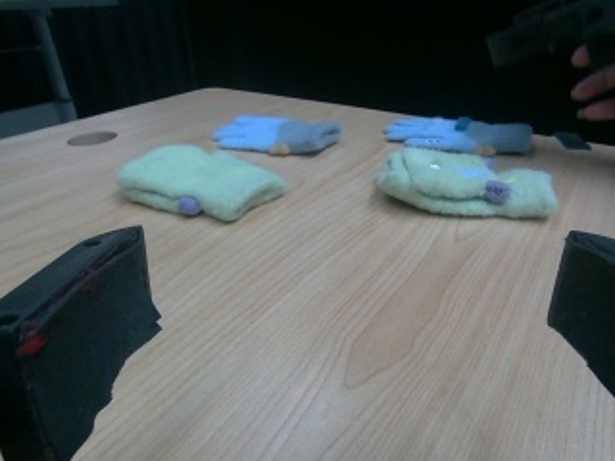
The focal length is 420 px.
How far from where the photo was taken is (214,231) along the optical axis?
0.267 m

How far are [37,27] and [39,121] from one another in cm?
31.6

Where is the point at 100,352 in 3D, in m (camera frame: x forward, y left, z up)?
(0.076, 0.038, -0.022)

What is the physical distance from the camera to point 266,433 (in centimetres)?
14.6

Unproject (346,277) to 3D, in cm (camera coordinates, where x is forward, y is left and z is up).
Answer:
(22.2, -2.1, -2.5)

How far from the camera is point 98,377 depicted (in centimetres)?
7.6

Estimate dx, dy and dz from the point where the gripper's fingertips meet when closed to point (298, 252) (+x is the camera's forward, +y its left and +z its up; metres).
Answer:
(0.131, 0.016, -0.005)

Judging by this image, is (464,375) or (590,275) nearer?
(590,275)

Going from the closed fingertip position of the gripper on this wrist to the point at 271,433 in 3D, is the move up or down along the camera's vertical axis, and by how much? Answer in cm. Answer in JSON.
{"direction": "down", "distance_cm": 6.3}

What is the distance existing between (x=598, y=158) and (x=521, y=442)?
1.055 ft

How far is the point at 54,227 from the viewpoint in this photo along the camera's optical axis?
277mm

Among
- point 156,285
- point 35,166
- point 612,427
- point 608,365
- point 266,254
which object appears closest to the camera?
point 608,365

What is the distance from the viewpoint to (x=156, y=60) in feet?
5.847

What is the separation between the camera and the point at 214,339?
0.607ft

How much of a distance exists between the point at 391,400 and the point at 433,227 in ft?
0.448

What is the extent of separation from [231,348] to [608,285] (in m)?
0.143

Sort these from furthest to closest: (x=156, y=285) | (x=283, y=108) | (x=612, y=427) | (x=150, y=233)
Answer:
(x=283, y=108) → (x=150, y=233) → (x=156, y=285) → (x=612, y=427)

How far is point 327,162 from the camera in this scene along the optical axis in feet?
1.197

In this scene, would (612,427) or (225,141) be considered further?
(225,141)

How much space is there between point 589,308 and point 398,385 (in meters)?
0.097

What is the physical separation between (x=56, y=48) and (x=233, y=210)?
159.4 cm

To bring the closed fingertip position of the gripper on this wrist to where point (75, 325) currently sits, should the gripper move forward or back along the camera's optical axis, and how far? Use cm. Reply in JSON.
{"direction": "back", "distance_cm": 4.4}

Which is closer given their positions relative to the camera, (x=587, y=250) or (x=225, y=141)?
(x=587, y=250)

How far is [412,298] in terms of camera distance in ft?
0.675

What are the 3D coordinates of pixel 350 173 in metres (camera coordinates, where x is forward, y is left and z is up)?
(0.344, -0.036, 0.047)

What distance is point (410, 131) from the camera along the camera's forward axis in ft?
1.346

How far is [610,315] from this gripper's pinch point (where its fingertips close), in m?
0.060
